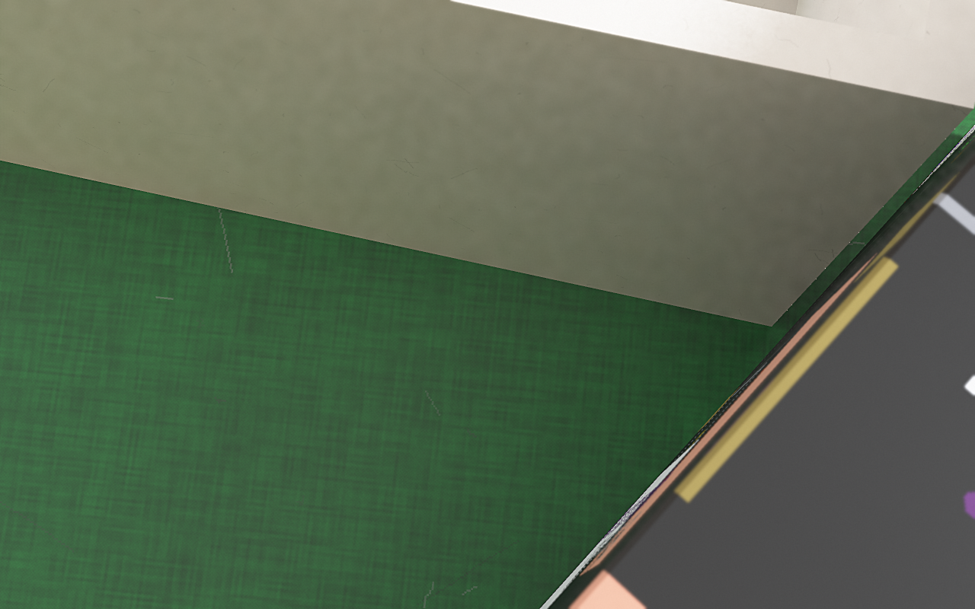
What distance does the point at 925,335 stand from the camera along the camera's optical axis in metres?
0.196

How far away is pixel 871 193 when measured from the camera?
28.3 cm

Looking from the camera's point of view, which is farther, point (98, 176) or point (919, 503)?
point (98, 176)

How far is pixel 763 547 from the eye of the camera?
0.189 meters

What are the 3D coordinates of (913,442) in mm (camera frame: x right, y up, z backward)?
(57, -18, -192)

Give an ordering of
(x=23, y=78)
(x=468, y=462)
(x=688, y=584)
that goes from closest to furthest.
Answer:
1. (x=688, y=584)
2. (x=23, y=78)
3. (x=468, y=462)

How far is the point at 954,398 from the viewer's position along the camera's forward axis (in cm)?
19.4

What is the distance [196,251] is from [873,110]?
8.59 inches

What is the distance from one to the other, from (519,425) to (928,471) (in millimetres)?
209

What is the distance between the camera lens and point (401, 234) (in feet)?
1.289

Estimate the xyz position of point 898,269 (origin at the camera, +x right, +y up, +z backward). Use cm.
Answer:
(5.6, 0.5, -19.8)

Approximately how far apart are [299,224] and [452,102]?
0.130m

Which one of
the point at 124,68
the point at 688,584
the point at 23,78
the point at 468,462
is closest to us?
the point at 688,584

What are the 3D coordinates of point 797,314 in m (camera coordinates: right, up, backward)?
(0.086, -0.003, -0.401)

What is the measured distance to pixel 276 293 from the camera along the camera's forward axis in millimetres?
402

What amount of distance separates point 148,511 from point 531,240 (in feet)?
0.415

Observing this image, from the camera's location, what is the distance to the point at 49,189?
1.342ft

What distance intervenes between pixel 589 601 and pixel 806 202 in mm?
134

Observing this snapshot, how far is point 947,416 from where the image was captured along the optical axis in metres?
0.193

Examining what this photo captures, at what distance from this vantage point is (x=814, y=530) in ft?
0.622

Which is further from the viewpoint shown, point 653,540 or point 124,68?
point 124,68

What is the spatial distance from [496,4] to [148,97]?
0.116 m
